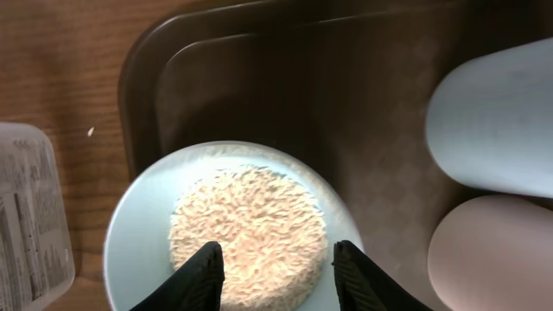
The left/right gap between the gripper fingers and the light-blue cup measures 7 cm to the left.
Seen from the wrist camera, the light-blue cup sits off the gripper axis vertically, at 4 cm down.
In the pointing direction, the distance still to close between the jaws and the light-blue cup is 4 cm.
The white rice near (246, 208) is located 7 cm from the end effector's fingertips.
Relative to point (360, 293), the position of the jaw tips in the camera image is higher.
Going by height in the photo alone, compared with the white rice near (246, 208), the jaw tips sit lower.
